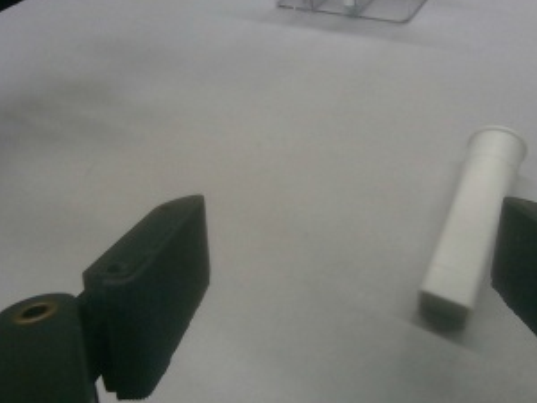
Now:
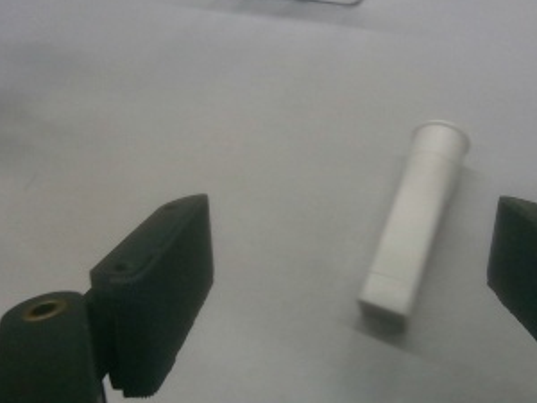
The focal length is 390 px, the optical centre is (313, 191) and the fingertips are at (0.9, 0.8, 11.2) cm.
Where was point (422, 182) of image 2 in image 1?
[482, 183]
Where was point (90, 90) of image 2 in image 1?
[150, 88]
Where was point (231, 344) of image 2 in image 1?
[285, 333]
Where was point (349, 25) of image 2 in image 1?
[400, 40]
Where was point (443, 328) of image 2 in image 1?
[503, 327]
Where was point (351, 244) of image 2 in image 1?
[406, 242]
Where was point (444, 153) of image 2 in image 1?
[503, 156]
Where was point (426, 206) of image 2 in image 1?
[486, 206]
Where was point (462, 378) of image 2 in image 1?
[525, 377]
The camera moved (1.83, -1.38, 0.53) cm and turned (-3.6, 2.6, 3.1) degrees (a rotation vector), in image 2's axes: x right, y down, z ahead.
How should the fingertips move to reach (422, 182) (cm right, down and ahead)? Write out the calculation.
Match in image 1: (482, 183)
Lens distortion: small
Corrected for the turn = (482, 183) rotated by (3.6, -2.6, -3.1) degrees = (461, 150)
Parallax in x = 461 - 422 = 39 px
Pixels from centre = 461 - 313 = 148 px
Depth = (focal length × move right - pixels from centre × move ahead) / parallax = (390 × 1.83 - 148 × 0.53) / 39 = (713.7 - 78.44) / 39 = 635.26 / 39 = 16.3 cm
Right of the camera = (x - centre x) × depth / focal length = (422 - 313) × 16.3 / 390 = 4.6 cm
Down from the camera = (y - centre y) × depth / focal length = (182 - 191) × 16.3 / 390 = -0.4 cm
From the fingertips = (right, down, depth) - fingertips = (4.6, -0.4, 16.3) - (0.9, 0.8, 11.2) = (3.7, -1.2, 5.1) cm
Between the fingers? no
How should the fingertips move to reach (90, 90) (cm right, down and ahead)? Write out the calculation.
Match in image 1: (150, 88)
Lens distortion: small
Corrected for the turn = (150, 88) rotated by (3.6, -2.6, -3.1) degrees = (119, 69)
Parallax in x = 119 - 90 = 29 px
Pixels from centre = 119 - 313 = -194 px
Depth = (focal length × move right - pixels from centre × move ahead) / parallax = (390 × 1.83 - (-194) × 0.53) / 29 = (713.7 - (-102.82)) / 29 = 816.52 / 29 = 28.2 cm
Right of the camera ≈ -16.3 cm
Down from the camera ≈ -7.4 cm
From the fingertips = (right, down, depth) - fingertips = (-16.3, -7.4, 28.2) - (0.9, 0.8, 11.2) = (-17.2, -8.2, 17.0) cm
Between the fingers? no
